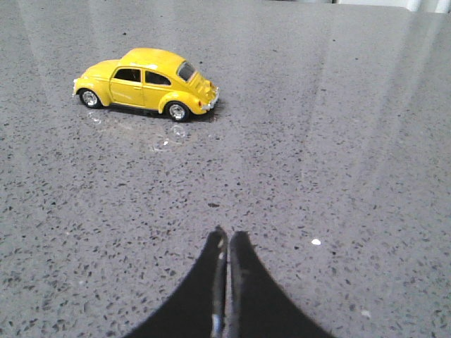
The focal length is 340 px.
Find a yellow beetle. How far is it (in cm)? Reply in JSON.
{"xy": [152, 79], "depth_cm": 24.8}
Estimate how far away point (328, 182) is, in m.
0.21
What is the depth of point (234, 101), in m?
0.29
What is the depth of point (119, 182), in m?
0.20
